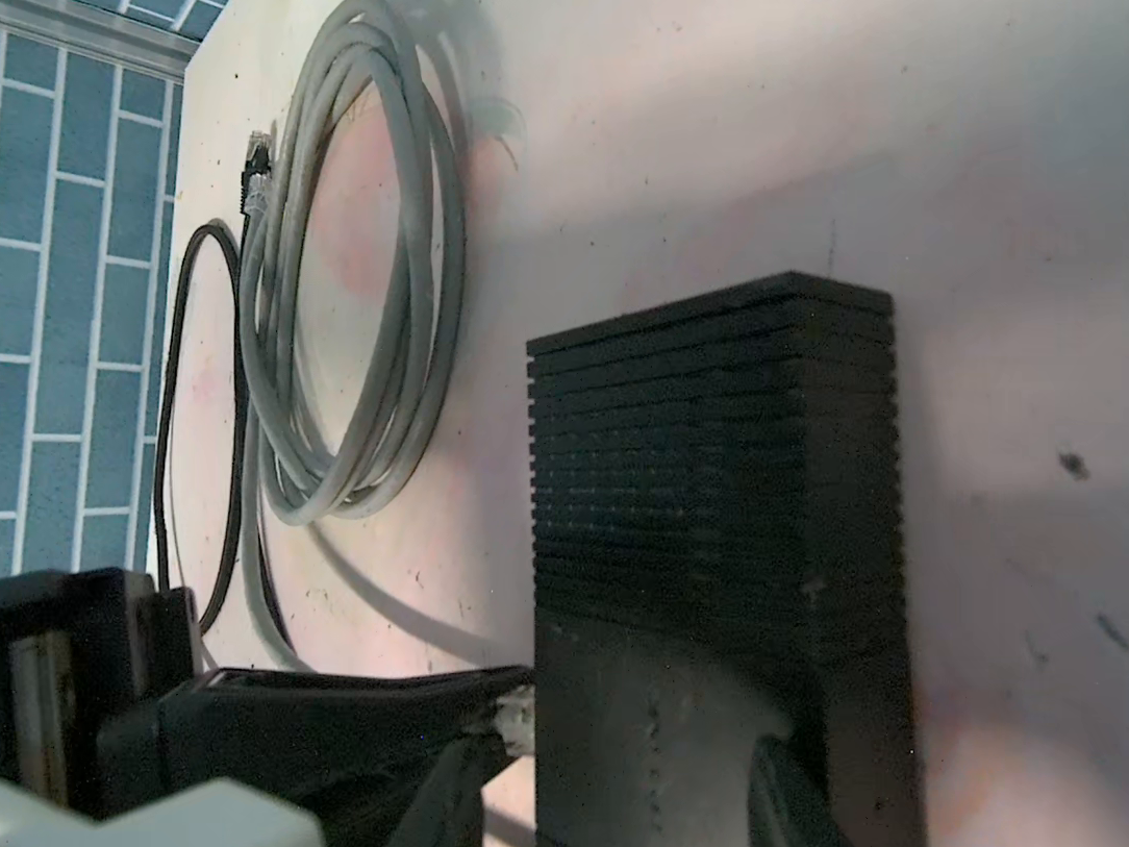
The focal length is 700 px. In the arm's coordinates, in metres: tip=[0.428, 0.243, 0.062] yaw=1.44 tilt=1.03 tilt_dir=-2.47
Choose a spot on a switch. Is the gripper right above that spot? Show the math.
Switch: at (670, 481)
Spot straight below the gripper: (695, 748)
Gap right in the image ≈ -0.003 m
Gap up in the image ≈ 0.037 m
Image right, in the arm's axes = (cos(yaw), sin(yaw)) = (cos(1.44), sin(1.44)) = (0.130, 0.991)
Image up, in the arm's axes = (-sin(yaw), cos(yaw)) = (-0.991, 0.130)
Move = gap right × image right + gap up × image up = -0.003 × (0.130, 0.991) + 0.037 × (-0.991, 0.130) = (-0.037, 0.002) m
Target = tip + move = (0.428, 0.243) + (-0.037, 0.002) = (0.391, 0.245) m
Distance to move = √((-0.037)² + 0.002²) = 0.037 m
Lined up (within 0.02 m)? 0.037 ≥ 0.02, so no
